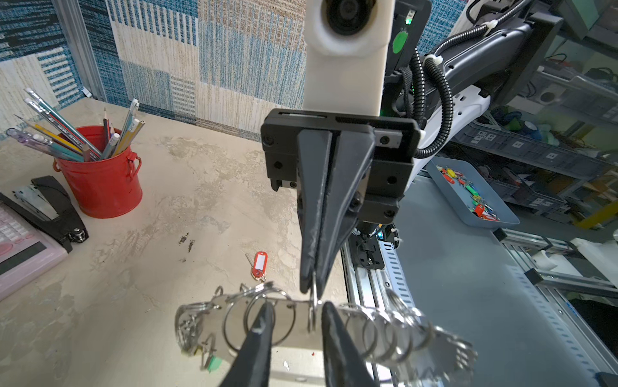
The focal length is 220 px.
- How does the arm need to move the fingertips, in the gripper frame, to reach the green tag near (402, 36)? Tell me briefly.
- The green tag near (402, 36) is 88 mm right, 110 mm up and 143 mm forward.
